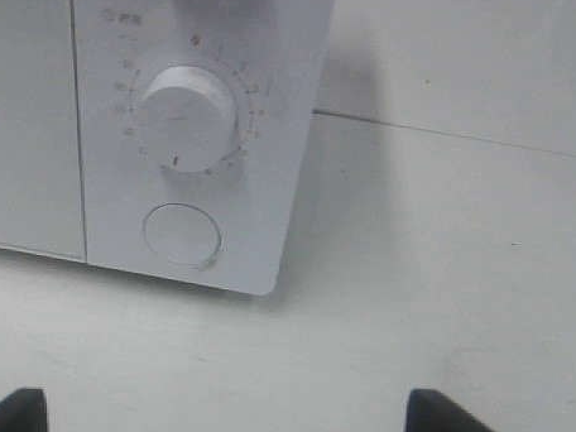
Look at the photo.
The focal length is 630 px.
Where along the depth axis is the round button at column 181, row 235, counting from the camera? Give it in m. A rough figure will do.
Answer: In this image, the depth of the round button at column 181, row 235 is roughly 0.29 m.
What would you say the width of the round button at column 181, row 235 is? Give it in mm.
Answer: The true width of the round button at column 181, row 235 is 36 mm.
